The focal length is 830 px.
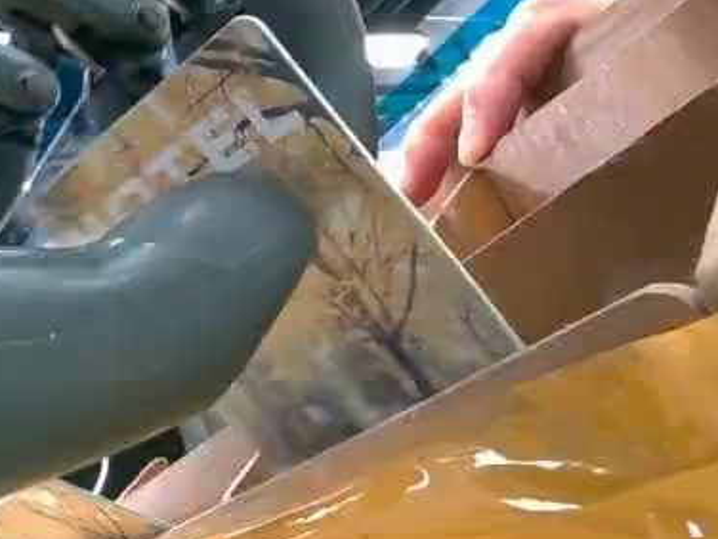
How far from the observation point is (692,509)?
0.245 ft

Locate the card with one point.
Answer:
(335, 293)

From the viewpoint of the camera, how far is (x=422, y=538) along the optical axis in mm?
95

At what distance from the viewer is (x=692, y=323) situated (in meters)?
0.070

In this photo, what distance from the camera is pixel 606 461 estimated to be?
7.9cm

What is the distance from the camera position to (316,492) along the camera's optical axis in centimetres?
10.6

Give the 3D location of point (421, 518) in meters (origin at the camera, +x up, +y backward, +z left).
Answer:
(-0.027, -0.094, -0.006)

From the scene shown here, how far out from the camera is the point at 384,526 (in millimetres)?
98

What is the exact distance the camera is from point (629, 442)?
0.251 feet

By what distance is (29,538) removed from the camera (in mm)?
157
